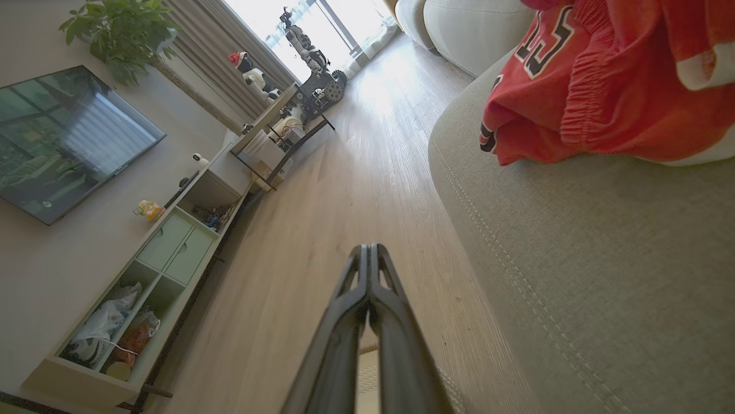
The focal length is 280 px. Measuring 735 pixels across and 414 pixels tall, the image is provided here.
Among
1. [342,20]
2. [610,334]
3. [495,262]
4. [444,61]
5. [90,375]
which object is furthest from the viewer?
[342,20]

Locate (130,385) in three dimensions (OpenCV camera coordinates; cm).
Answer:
(-103.4, 78.1, 120.8)

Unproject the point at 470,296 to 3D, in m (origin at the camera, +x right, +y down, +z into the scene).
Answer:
(0.219, 0.188, 0.599)

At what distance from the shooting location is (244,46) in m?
3.267

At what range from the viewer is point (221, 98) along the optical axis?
3309mm

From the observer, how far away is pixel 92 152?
1847 mm

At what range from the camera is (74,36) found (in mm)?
2282

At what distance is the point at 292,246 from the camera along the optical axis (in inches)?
55.33

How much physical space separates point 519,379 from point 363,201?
2.820 ft

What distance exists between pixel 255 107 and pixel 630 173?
392.7 centimetres

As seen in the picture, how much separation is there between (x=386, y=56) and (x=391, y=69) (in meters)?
0.633

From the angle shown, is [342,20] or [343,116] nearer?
[343,116]

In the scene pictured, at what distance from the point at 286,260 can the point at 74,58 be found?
102.96 inches

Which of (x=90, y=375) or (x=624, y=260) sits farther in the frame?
(x=90, y=375)

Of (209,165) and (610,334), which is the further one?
(209,165)

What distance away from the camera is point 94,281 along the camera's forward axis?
1527 millimetres

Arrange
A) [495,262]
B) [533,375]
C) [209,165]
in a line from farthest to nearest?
[209,165]
[495,262]
[533,375]

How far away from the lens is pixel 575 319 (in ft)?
0.535

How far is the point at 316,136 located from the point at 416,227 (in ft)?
6.770

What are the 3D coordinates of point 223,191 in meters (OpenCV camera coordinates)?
(-1.113, -0.117, 2.212)

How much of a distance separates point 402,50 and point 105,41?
8.541 feet

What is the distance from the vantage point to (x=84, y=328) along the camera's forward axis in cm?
124.7

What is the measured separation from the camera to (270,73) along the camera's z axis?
3.422m
